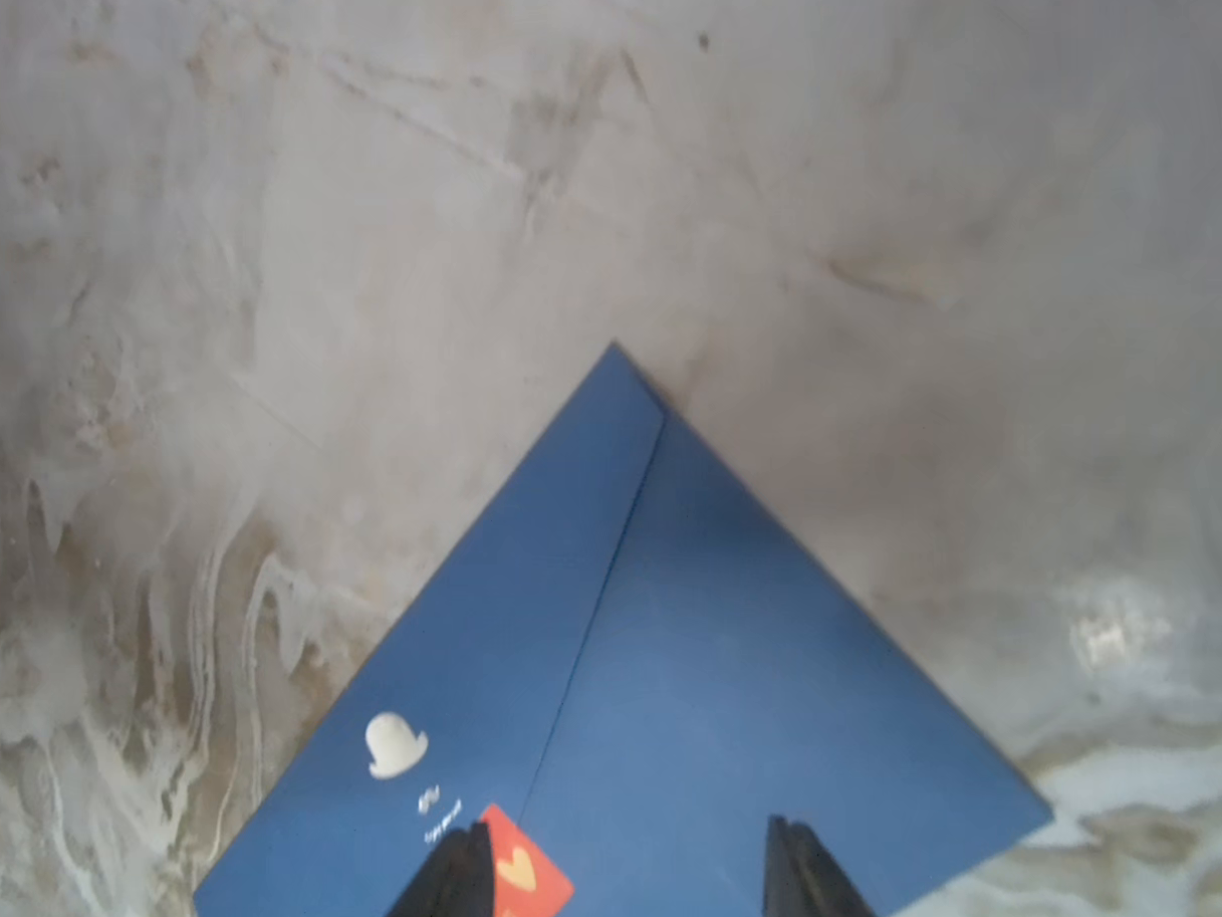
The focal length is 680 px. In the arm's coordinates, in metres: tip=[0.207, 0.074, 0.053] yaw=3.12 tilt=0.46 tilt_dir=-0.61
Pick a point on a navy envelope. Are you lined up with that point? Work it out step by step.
Navy envelope: at (634, 666)
Where the gripper would land: (715, 707)
Error right in the picture ≈ -0.017 m
Error up in the picture ≈ 0.005 m
Picture right, in the arm's axes = (cos(yaw), sin(yaw)) = (cos(3.12), sin(3.12)) = (-1.000, 0.022)
Picture up, in the arm's axes = (-sin(yaw), cos(yaw)) = (-0.022, -1.000)
Move = error right × picture right + error up × picture up = -0.017 × (-1.000, 0.022) + 0.005 × (-0.022, -1.000) = (0.017, -0.005) m
New position = tip + move = (0.207, 0.074) + (0.017, -0.005) = (0.224, 0.069) m
Distance to move = √(0.017² + (-0.005)²) = 0.018 m
Lined up (within 0.02 m)? 0.018 < 0.02, so yes
